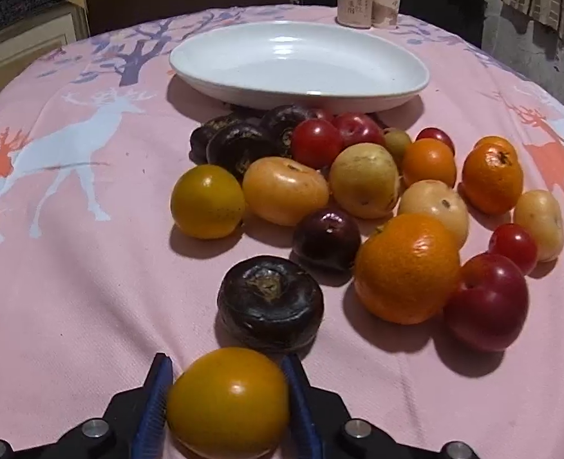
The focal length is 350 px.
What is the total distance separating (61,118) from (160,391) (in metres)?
0.299

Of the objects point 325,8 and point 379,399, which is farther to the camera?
point 325,8

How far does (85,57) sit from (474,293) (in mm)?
613

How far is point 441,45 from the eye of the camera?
1.691 feet

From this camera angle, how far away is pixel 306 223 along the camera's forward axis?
0.155 m

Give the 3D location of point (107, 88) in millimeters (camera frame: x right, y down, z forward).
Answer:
(-193, -173, 343)

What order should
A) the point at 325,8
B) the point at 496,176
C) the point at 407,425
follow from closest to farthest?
the point at 407,425 → the point at 496,176 → the point at 325,8

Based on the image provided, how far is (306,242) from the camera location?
0.154 metres

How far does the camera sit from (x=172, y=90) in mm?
321

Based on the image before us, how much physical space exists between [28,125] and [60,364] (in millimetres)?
283

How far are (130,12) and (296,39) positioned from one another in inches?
44.06

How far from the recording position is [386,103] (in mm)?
253

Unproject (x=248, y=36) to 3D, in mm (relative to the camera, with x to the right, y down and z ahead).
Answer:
(-32, -246, 391)

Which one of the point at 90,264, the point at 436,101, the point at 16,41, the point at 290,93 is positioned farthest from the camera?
the point at 16,41

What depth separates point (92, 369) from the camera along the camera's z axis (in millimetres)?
118

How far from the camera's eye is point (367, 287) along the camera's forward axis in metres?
0.132

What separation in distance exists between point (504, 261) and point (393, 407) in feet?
0.247

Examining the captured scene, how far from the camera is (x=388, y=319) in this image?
0.132 metres

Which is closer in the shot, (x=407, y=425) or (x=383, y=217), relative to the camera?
(x=407, y=425)

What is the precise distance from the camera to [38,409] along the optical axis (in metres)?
0.101

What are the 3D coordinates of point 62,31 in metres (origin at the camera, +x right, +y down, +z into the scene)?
(-0.810, -0.833, 1.008)

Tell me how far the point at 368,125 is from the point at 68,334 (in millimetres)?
201

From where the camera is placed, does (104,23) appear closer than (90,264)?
No
